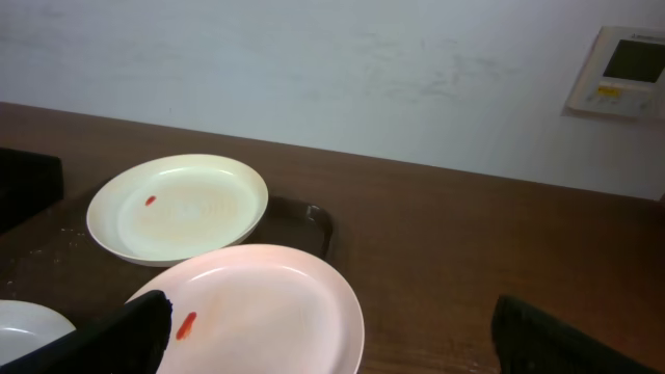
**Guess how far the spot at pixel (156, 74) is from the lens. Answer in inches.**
approximately 23.6 inches

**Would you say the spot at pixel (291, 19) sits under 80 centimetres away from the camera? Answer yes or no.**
yes

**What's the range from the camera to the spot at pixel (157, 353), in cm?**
approximately 8.9 centimetres

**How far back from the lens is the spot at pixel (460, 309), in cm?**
approximately 32.8 centimetres

